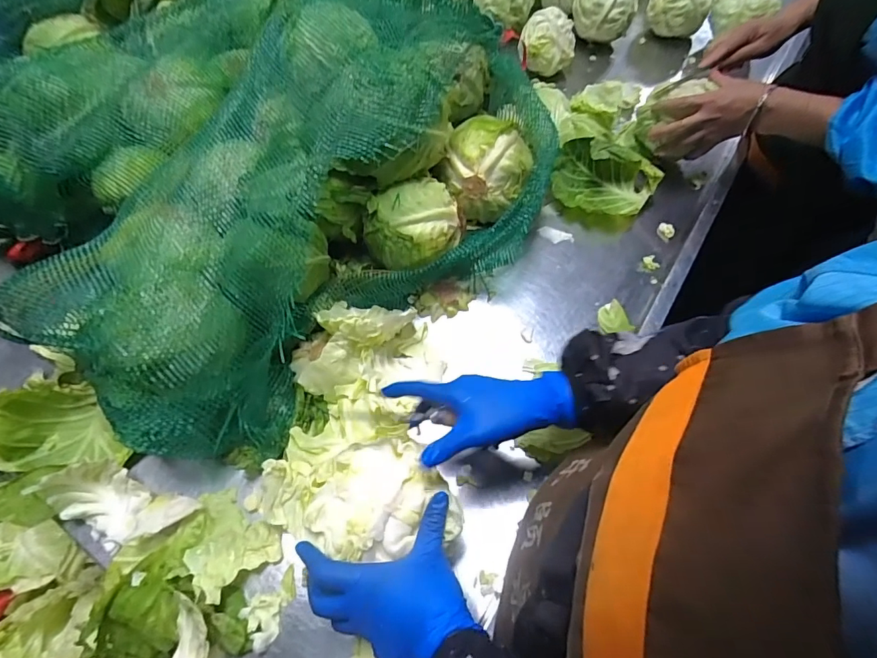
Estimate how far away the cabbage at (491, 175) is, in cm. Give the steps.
Opposite edges: (484, 114), (484, 224)
Actual size ≈ 14.9 cm
Size in pixels = 224 - 114 = 110 px
Focal length ≈ 450 px
Depth = focal length * actual size / size in pixels = 450 * 14.9 / 110 = 61.0 cm
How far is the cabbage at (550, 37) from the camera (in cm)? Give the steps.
Opposite edges: (547, 7), (547, 77)
Actual size ≈ 13.1 cm
Size in pixels = 77 - 7 = 70 px
Depth = focal length * actual size / size in pixels = 450 * 13.1 / 70 = 84.2 cm
